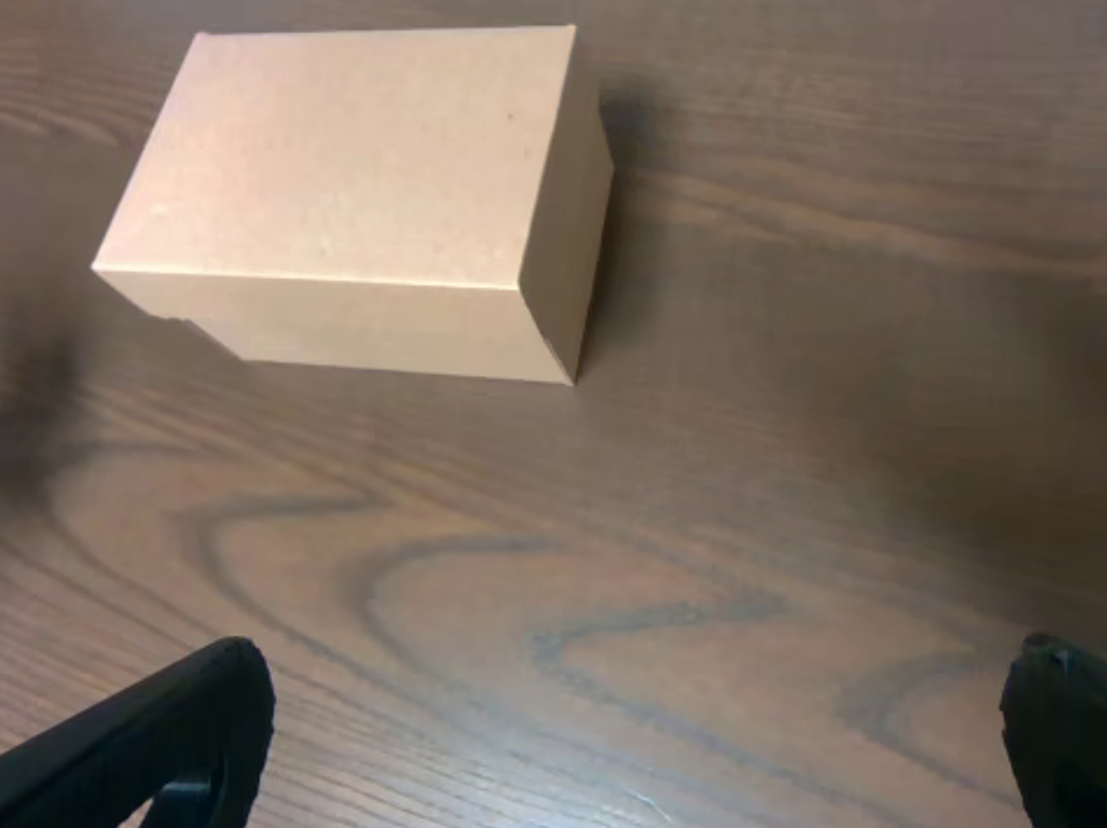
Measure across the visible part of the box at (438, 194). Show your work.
Real span: about 21.5 cm
Edges: (134, 172), (605, 207)
Span in the image = sqrt((605 - 134)^2 + (207 - 172)^2) = 472 px
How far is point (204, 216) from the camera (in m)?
0.320
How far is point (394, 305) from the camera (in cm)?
31.3
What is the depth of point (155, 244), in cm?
31.9
